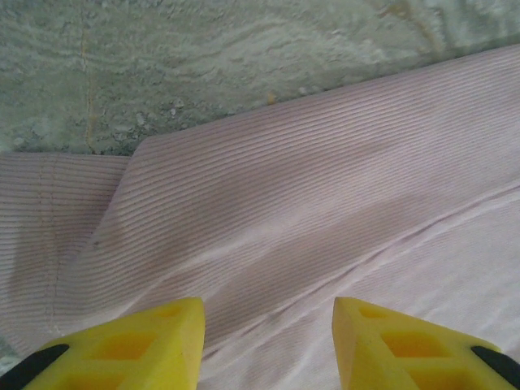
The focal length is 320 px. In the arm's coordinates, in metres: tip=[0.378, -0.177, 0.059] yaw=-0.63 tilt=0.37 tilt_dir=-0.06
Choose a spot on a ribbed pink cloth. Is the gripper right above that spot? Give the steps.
Ribbed pink cloth: pixel (372, 191)
Going straight down, the gripper lands at: (241, 264)
Offset right in the image: about 0.062 m
Offset up in the image: about 0.023 m
Image right, in the arm's axes = (cos(yaw), sin(yaw)) = (cos(-0.63), sin(-0.63)) = (0.808, -0.589)
Image up, in the arm's axes = (-sin(yaw), cos(yaw)) = (0.589, 0.808)
Move = offset right * image right + offset up * image up = 0.062 * (0.808, -0.589) + 0.023 * (0.589, 0.808) = (0.064, -0.018) m
Target = tip + move = (0.378, -0.177) + (0.064, -0.018) = (0.442, -0.195) m
Distance to move = sqrt(0.064^2 + (-0.018)^2) = 0.066 m
Lined up (within 0.02 m)? 0.066 >= 0.02, so no
